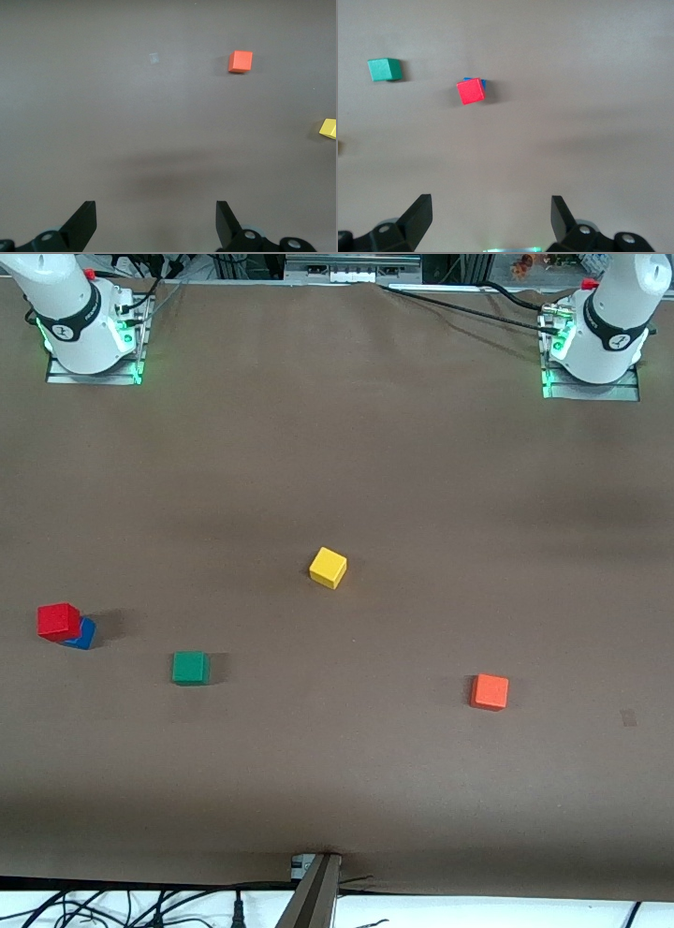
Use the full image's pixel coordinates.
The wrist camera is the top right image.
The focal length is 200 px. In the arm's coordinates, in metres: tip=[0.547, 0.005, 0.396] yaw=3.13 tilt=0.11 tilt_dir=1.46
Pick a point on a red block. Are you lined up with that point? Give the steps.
Red block: at (471, 91)
Spot straight below the gripper: (503, 116)
Offset right in the image ≈ -0.066 m
Offset up in the image ≈ 0.071 m
Image right, in the arm's axes = (cos(yaw), sin(yaw)) = (cos(3.13), sin(3.13)) = (-1.000, 0.012)
Image up, in the arm's axes = (-sin(yaw), cos(yaw)) = (-0.012, -1.000)
Move = offset right · image right + offset up · image up = -0.066 · (-1.000, 0.012) + 0.071 · (-0.012, -1.000) = (0.065, -0.072) m
Target = tip + move = (0.547, 0.005) + (0.065, -0.072) = (0.612, -0.067) m
Distance to move = √(0.065² + (-0.072)²) = 0.097 m
Lined up (within 0.02 m)? 0.097 ≥ 0.02, so no
